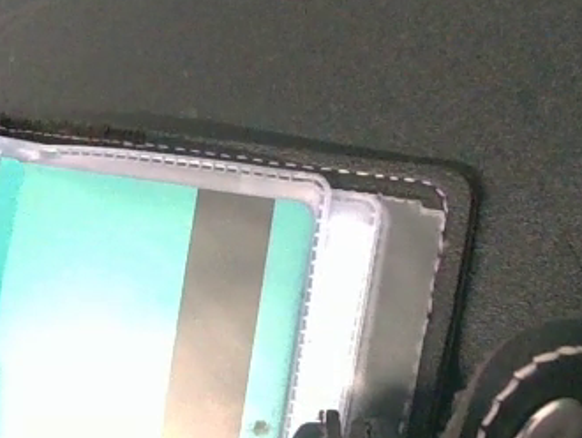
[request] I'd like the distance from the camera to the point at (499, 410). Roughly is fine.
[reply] 74 millimeters
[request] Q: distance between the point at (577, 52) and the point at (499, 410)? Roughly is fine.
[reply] 52 millimeters
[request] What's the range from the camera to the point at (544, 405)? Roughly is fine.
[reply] 75 millimeters
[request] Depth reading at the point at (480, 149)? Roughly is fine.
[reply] 100 millimeters
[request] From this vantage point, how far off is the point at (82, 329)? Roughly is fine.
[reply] 112 millimeters
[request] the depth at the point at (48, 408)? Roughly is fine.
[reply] 113 millimeters
